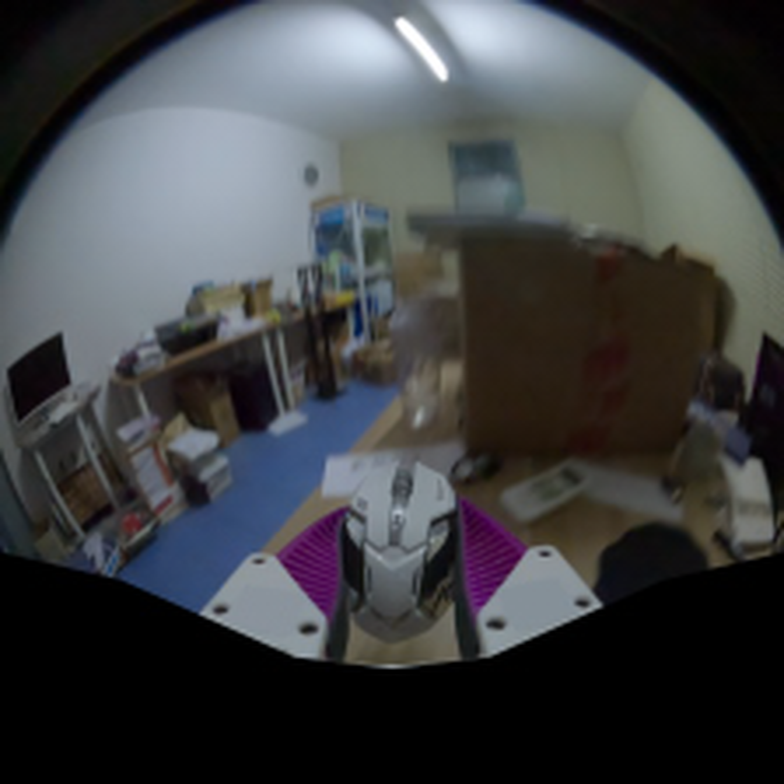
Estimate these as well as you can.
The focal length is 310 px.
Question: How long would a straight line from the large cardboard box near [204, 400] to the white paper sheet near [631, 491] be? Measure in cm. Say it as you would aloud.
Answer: two hundred fourteen centimetres

